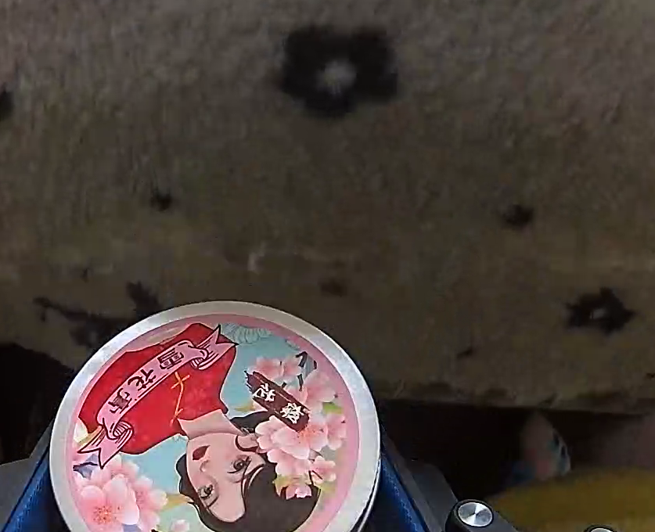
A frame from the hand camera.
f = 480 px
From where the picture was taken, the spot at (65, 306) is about 20.1 centimeters away.
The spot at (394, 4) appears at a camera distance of 10.3 centimeters.
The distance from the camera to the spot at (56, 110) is 12.0 centimeters.
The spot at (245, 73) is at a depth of 11.2 centimeters.
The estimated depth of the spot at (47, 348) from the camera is 24.2 centimeters.
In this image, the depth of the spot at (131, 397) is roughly 9.0 centimeters.
